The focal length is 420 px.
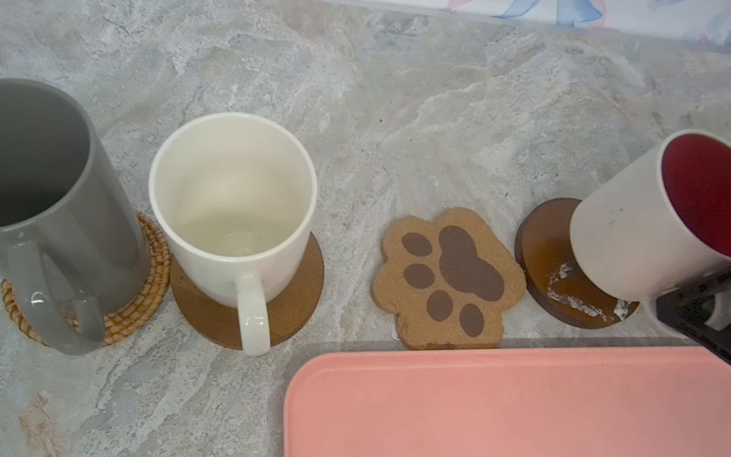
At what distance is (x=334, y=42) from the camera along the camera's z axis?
425 millimetres

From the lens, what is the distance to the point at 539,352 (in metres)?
0.31

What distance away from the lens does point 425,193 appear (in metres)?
0.36

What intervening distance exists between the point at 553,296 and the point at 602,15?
1.190ft

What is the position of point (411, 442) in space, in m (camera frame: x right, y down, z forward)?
(0.030, 0.132, 0.267)

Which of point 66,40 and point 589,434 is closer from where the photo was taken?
point 589,434

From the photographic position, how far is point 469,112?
0.42 m

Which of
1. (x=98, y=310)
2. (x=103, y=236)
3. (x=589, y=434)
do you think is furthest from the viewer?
(x=589, y=434)

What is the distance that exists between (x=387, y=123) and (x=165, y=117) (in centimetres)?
18.7

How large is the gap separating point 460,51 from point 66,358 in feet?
1.39

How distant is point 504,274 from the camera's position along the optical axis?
337mm

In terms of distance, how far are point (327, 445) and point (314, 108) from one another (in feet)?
0.85

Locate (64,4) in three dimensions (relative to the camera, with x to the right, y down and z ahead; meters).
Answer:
(-0.268, -0.184, 0.381)

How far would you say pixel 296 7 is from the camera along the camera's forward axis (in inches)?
17.28

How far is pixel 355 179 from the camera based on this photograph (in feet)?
1.17

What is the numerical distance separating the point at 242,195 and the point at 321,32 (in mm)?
225

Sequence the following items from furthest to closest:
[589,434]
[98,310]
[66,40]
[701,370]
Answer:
[66,40], [701,370], [589,434], [98,310]

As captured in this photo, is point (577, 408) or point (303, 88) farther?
point (303, 88)

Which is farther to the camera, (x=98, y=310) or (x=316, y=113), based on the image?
(x=316, y=113)

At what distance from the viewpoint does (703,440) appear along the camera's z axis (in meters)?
0.31

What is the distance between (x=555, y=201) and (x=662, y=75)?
0.777 ft

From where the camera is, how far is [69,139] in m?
0.22

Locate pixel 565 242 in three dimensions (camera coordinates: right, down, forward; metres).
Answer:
(0.161, 0.013, 0.357)
